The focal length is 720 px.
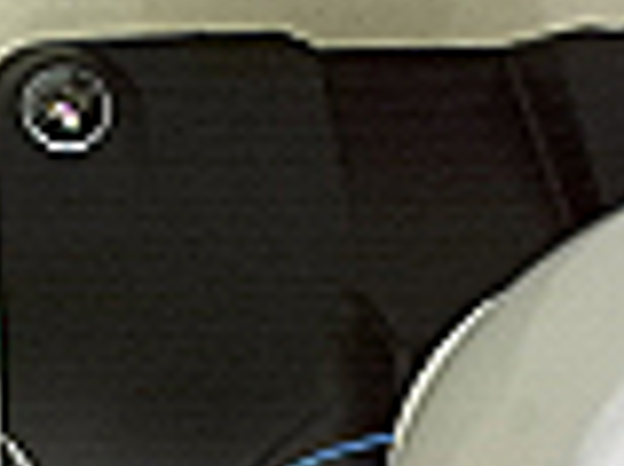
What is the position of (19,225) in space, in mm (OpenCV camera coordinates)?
(-175, -5, 416)

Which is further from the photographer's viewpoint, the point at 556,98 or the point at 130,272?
the point at 556,98

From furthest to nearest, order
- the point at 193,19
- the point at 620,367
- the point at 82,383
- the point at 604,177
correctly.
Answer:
the point at 193,19 > the point at 604,177 > the point at 82,383 > the point at 620,367

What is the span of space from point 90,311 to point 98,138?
0.11 meters

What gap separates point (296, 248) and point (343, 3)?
488 mm

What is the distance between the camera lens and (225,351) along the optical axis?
0.42 meters

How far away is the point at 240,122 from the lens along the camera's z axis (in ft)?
1.55

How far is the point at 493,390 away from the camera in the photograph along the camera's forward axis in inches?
9.07

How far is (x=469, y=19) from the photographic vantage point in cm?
89.9

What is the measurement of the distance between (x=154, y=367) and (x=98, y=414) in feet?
0.14

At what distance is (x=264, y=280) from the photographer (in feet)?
1.44

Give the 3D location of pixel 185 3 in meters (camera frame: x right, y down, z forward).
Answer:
(-0.140, -0.250, 0.795)

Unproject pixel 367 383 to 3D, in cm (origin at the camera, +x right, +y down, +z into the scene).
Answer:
(3.3, 9.0, 42.9)

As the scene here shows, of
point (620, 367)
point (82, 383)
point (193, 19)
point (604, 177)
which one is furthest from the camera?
point (193, 19)

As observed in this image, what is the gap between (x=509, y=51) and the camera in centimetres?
60.7

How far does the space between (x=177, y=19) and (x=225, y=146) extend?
37.9 centimetres

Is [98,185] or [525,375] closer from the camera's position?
[525,375]

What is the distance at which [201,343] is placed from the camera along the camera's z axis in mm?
419

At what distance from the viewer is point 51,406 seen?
38.9 centimetres

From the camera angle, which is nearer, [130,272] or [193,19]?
[130,272]

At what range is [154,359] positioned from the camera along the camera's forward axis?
41.0cm

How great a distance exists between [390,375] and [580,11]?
0.69 metres

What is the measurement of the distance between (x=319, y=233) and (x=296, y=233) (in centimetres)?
1.5
